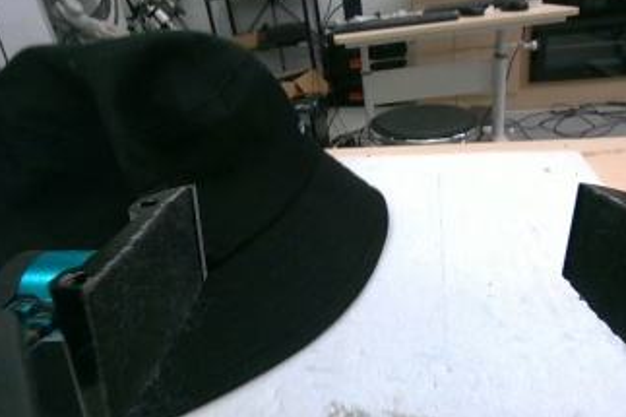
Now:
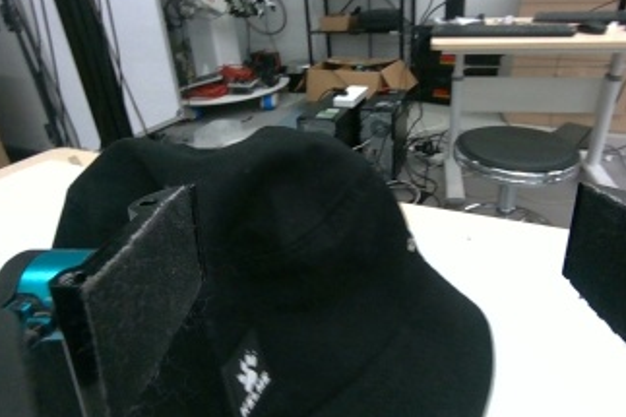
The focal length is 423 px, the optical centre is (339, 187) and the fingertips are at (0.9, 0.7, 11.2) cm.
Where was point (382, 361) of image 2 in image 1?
[288, 217]
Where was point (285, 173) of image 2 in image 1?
[177, 58]
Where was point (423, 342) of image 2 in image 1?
[322, 202]
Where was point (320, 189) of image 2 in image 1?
[211, 71]
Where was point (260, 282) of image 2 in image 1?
[168, 151]
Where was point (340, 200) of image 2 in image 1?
[229, 80]
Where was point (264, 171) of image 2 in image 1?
[154, 54]
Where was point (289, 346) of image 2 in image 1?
[203, 204]
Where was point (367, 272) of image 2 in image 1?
[263, 143]
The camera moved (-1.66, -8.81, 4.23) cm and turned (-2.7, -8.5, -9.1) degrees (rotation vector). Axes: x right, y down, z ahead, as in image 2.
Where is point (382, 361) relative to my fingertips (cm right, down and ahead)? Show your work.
Same point in image 1: (288, 217)
Lens distortion: small
Corrected for the turn = (288, 217) rotated by (2.7, 8.5, 9.1) degrees = (348, 194)
Shift in y = 194 − 361 = -167 px
Pixels from centre = 194 − 187 = 7 px
Depth = (focal length × move down − pixels from centre × move ahead) / shift = (423 × (-8.81) − 7 × 4.23) / (-167) = (-3726.63 − 29.61) / (-167) = -3756.24 / (-167) = 22.5 cm
Right of the camera = (x − centre x) × depth / focal length = (382 − 339) × 22.5 / 423 = 2.3 cm
Down from the camera = (y − centre y) × depth / focal length = (361 − 187) × 22.5 / 423 = 9.3 cm
Offset = (right, down, depth) − fingertips = (2.3, 9.3, 22.5) − (0.9, 0.7, 11.2) = (1.4, 8.6, 11.3) cm
Between the fingers? no
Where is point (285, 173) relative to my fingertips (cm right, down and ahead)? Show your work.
Same point in image 1: (177, 58)
Lens distortion: small
Corrected for the turn = (177, 58) rotated by (2.7, 8.5, 9.1) degrees = (266, 23)
Shift in y = 23 − 173 = -150 px
Pixels from centre = 23 − 187 = -164 px
Depth = (focal length × move down − pixels from centre × move ahead) / shift = (423 × (-8.81) − (-164) × 4.23) / (-150) = (-3726.63 − (-693.72)) / (-150) = -3032.91 / (-150) = 20.2 cm
Right of the camera = (x − centre x) × depth / focal length = (285 − 339) × 20.2 / 423 = -2.6 cm
Down from the camera = (y − centre y) × depth / focal length = (173 − 187) × 20.2 / 423 = -0.7 cm
Offset = (right, down, depth) − fingertips = (-2.6, -0.7, 20.2) − (0.9, 0.7, 11.2) = (-3.5, -1.4, 9.0) cm
Between the fingers? no
